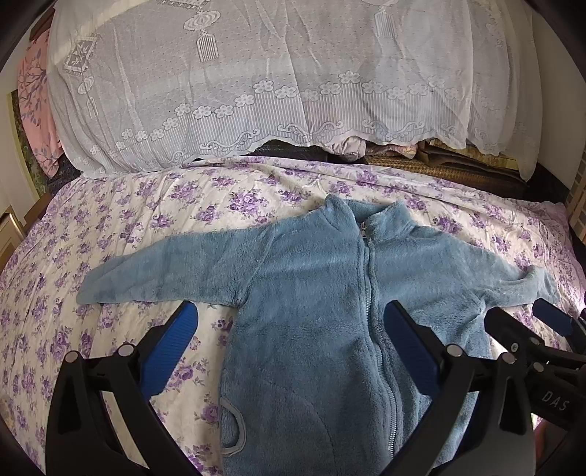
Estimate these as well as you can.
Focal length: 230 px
Checking: how far is the floral bed located at 110,227 from my camera right now in cm? -> 39.6
How far back from the lens is point 328,165 in cm? -> 46.4
Say the depth of point 236,424. Use cm. -> 16.5
Which of point 307,180 and point 436,276 is at the greater distance from the camera? -> point 307,180
Tell me the distance between the camera and point 273,259. Use cm. -> 31.8
Does point 295,291 or point 426,136 sit farther from the camera? -> point 426,136
